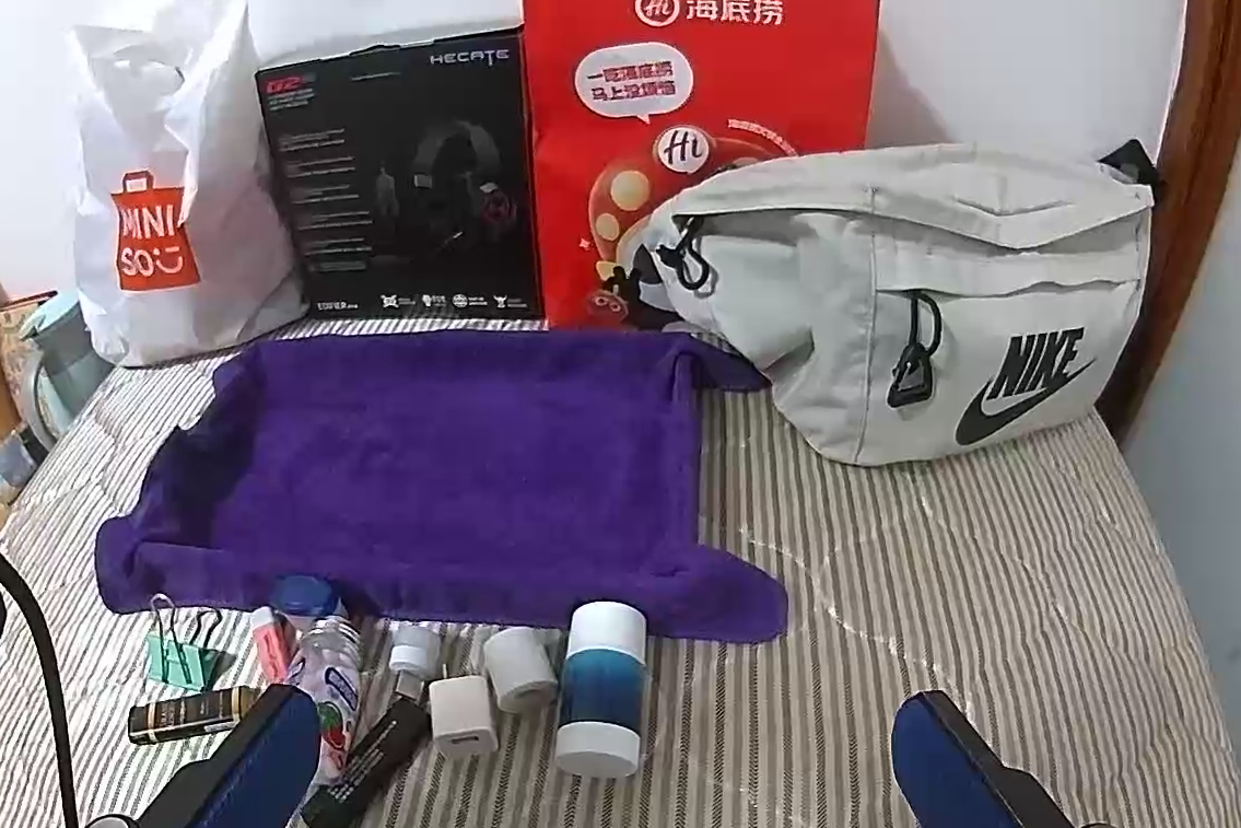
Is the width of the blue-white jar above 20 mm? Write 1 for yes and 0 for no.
1
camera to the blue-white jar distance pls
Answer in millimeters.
roughly 283 mm
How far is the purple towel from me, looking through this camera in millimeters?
roughly 414 mm
